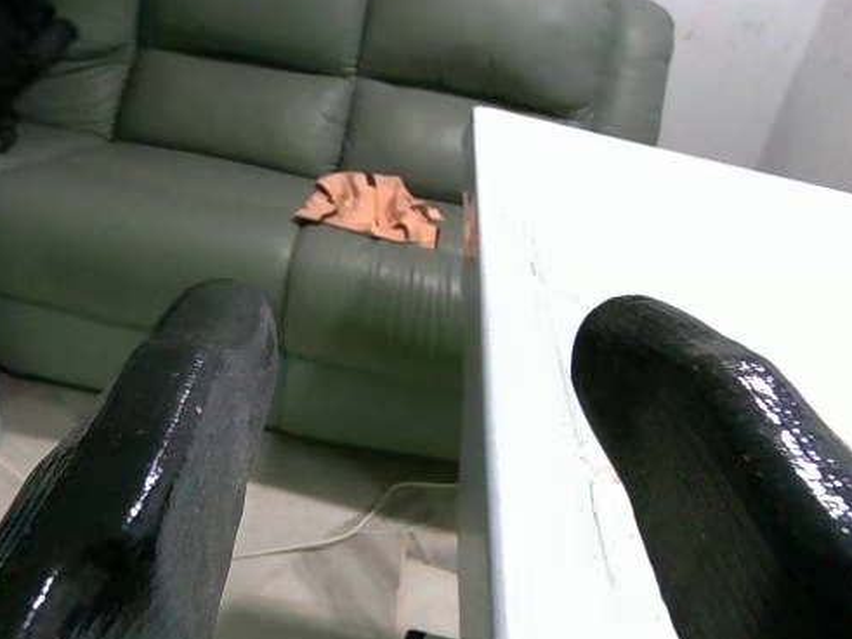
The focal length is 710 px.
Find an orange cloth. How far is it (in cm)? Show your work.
Pixel: (367, 209)
Opposite edges: (313, 191), (441, 219)
Size in the image = √((441 - 313)² + (219 - 191)²) = 131 px
Actual size ≈ 24.1 cm
Distance from the camera = focal length · actual size / size in the image = 710 · 24.1 / 131 = 130.6 cm
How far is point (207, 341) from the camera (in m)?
0.078
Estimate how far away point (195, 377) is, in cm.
7.2
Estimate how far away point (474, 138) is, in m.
0.677
